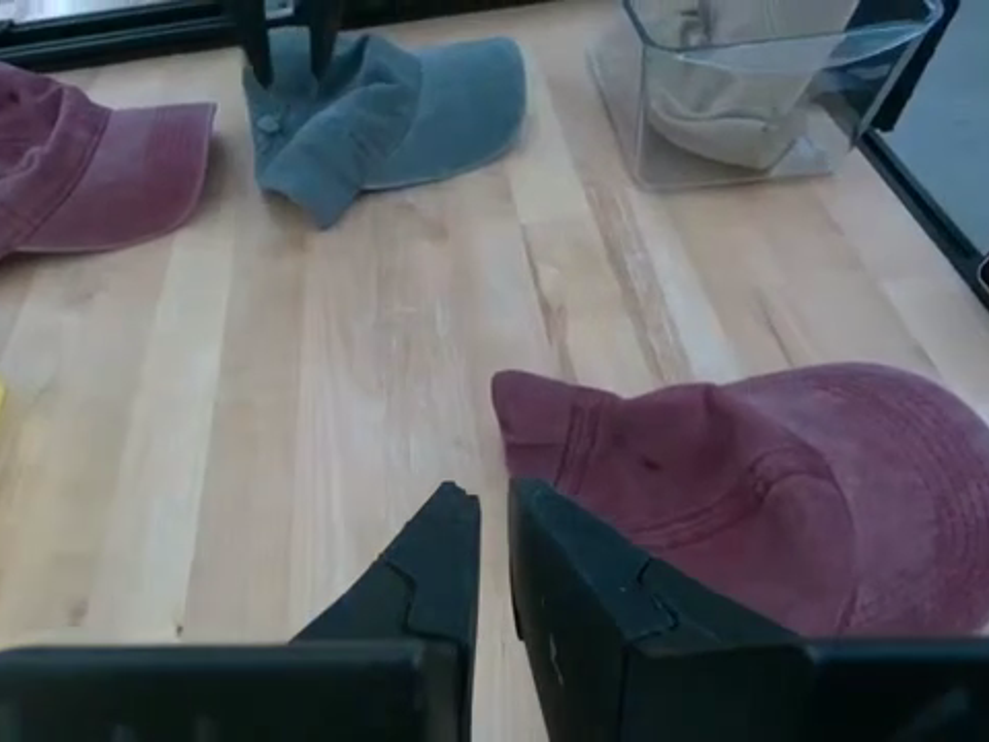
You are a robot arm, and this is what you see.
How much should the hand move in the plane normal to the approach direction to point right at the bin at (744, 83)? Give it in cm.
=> right by 16.4 centimetres, then up by 8.3 centimetres
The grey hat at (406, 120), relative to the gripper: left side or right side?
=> left
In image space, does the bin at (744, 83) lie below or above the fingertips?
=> above
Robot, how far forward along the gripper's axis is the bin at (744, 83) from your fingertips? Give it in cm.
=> about 29.8 centimetres
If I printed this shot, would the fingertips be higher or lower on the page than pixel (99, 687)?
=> higher
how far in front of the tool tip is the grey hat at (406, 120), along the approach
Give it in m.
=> about 0.376 metres
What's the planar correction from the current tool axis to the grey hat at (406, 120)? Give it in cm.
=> left by 2.3 centimetres, then up by 6.5 centimetres
